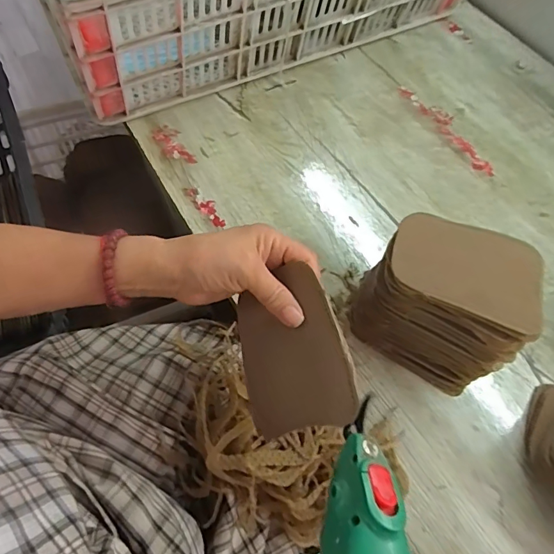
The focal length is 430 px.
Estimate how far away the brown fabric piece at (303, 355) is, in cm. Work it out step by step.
Edge pixels: (280, 266), (309, 428)
Physical size ≈ 11.9 cm
Size in the image = √((309 - 280)² + (428 - 266)²) = 165 px
Distance from the camera = focal length × physical size / size in the image = 430 × 11.9 / 165 = 31.0 cm
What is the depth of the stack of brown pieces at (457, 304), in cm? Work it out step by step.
Edge pixels: (388, 242), (538, 336)
Physical size ≈ 16.5 cm
Size in the image = √((538 - 388)² + (336 - 242)²) = 177 px
Distance from the camera = focal length × physical size / size in the image = 430 × 16.5 / 177 = 40.1 cm
